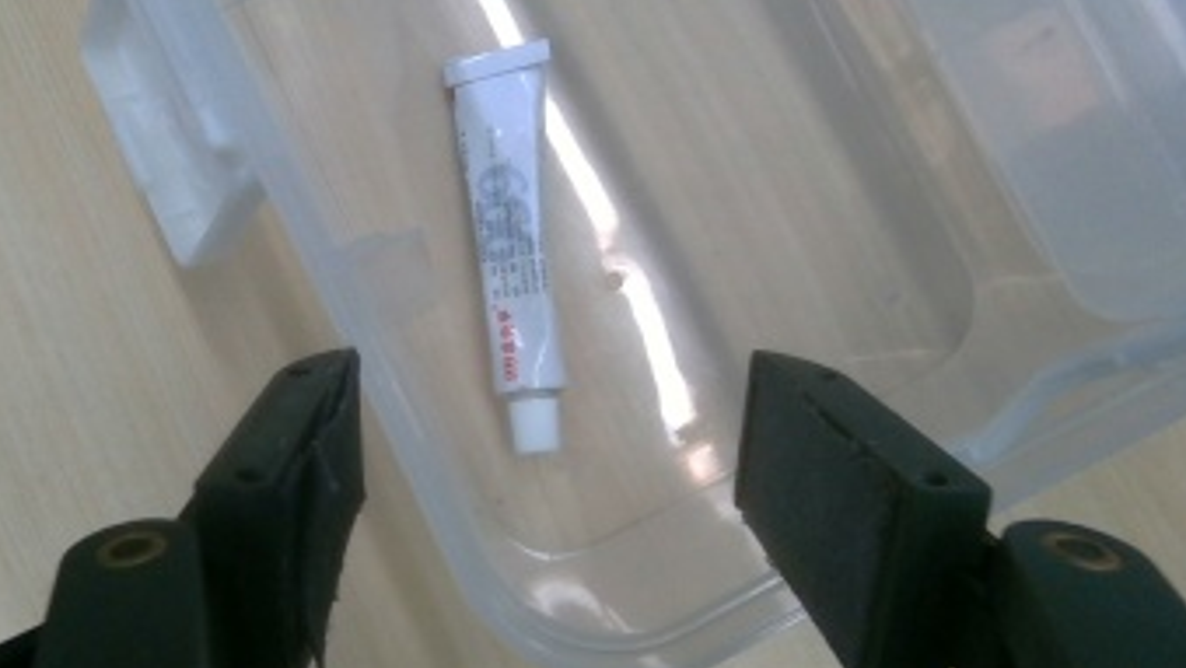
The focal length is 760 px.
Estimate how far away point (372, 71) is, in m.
0.254
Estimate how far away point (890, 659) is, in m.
0.074
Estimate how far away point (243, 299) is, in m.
0.247
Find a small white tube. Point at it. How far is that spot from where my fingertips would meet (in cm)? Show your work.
Where the fingertips would meet: at (541, 397), depth ≈ 11.2 cm
Small white tube: at (512, 267), depth ≈ 23.1 cm
Forward = object depth − fingertip depth = 23.1 − 11.2 = 11.9 cm
Right of the fingertips ≈ 0.1 cm
Down from the fingertips ≈ -3.2 cm
Distance = √(forward² + right² + down²) = √(11.9² + 0.1² + (-3.2)²) = 12.3 cm
